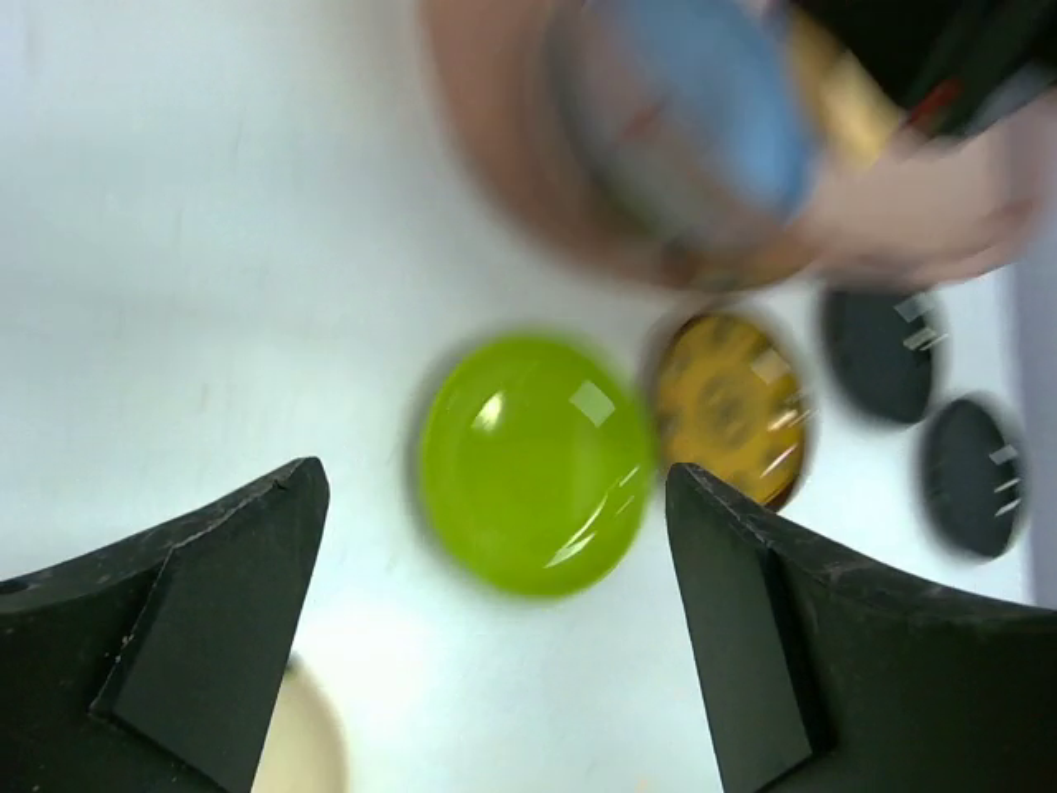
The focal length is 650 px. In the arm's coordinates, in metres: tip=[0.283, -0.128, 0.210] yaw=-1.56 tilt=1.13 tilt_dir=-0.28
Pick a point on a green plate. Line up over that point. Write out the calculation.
Green plate: at (537, 445)
Going straight down, the gripper lands at: (302, 493)
Error right in the picture ≈ 0.127 m
Error up in the picture ≈ 0.029 m
Picture right, in the arm's axes = (cos(yaw), sin(yaw)) = (cos(-1.56), sin(-1.56)) = (0.011, -1.000)
Picture up, in the arm's axes = (-sin(yaw), cos(yaw)) = (1.000, 0.011)
Move = error right × picture right + error up × picture up = 0.127 × (0.011, -1.000) + 0.029 × (1.000, 0.011) = (0.030, -0.127) m
Goal = tip + move = (0.283, -0.128) + (0.030, -0.127) = (0.313, -0.255) m
Distance to move = √(0.030² + (-0.127)²) = 0.130 m
Lined up already (within 0.02 m)? 0.130 ≥ 0.02, so no
